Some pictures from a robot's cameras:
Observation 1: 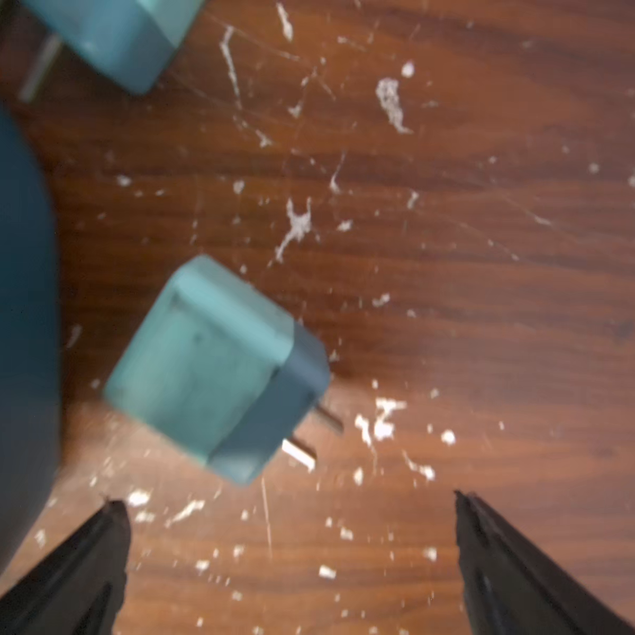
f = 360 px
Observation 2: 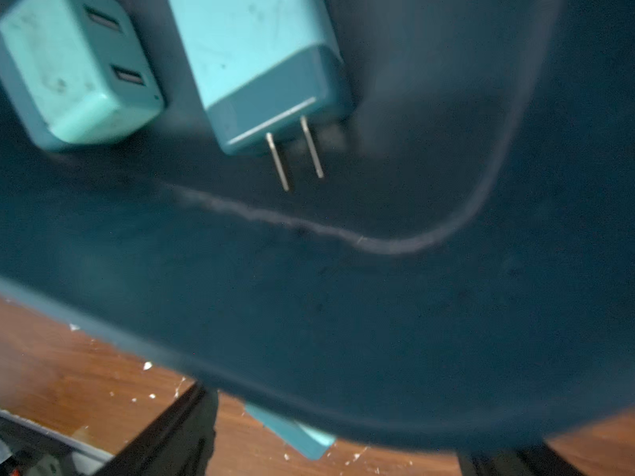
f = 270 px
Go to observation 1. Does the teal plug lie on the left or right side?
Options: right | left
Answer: left
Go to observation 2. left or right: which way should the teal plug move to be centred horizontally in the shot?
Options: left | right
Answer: right
